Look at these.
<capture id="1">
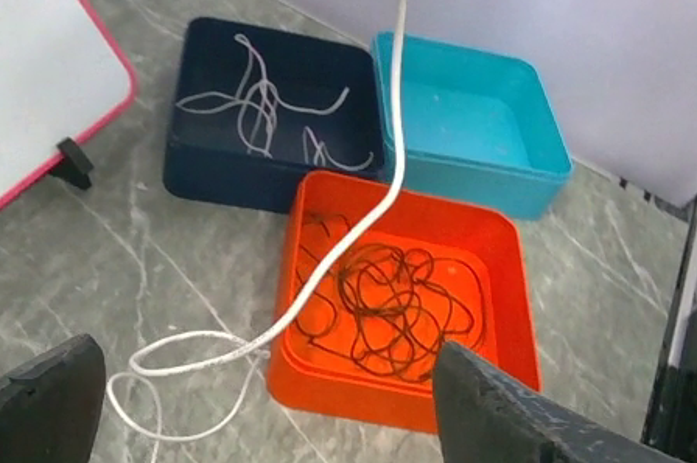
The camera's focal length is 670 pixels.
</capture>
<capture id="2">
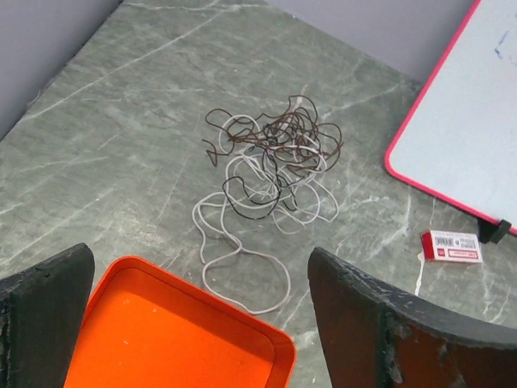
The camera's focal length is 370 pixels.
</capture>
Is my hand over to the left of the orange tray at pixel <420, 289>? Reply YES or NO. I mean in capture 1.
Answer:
YES.
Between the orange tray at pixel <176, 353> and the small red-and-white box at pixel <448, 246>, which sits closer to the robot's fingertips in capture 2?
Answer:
orange tray
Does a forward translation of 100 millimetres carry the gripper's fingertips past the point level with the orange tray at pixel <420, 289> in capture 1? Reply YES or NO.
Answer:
NO.
